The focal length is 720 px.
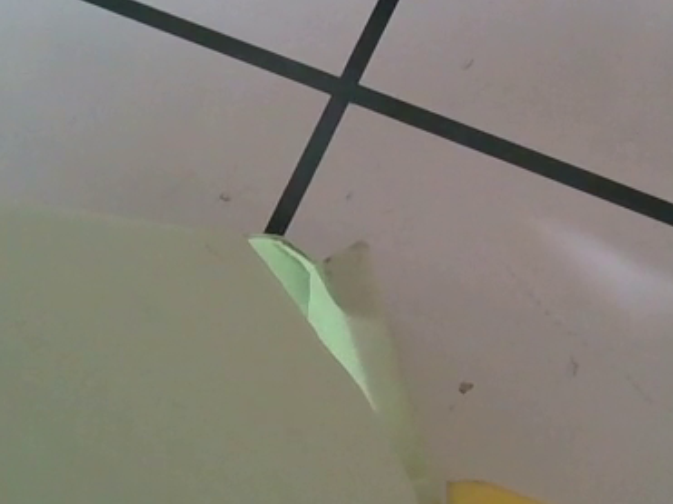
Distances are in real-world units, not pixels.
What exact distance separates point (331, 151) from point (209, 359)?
0.148ft

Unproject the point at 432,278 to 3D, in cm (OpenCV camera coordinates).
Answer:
(1.8, 0.5, 12.9)

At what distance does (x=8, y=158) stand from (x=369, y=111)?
0.07 metres

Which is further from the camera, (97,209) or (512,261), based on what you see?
(97,209)

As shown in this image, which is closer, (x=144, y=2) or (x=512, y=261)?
(x=512, y=261)

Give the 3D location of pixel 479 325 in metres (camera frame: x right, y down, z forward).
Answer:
(0.026, 0.013, 0.126)

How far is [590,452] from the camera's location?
0.12 meters

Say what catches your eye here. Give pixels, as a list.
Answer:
- sheet [84,450]

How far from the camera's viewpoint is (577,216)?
0.13 metres

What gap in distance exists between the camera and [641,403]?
4.58 inches

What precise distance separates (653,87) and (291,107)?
0.228 feet

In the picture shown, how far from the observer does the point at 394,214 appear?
13.3 centimetres

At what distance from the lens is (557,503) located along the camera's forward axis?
0.381 ft

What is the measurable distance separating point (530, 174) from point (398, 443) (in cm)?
5.4

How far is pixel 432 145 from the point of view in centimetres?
13.5

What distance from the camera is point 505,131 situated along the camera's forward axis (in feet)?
0.43

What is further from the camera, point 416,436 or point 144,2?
point 144,2

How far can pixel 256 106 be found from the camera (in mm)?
145
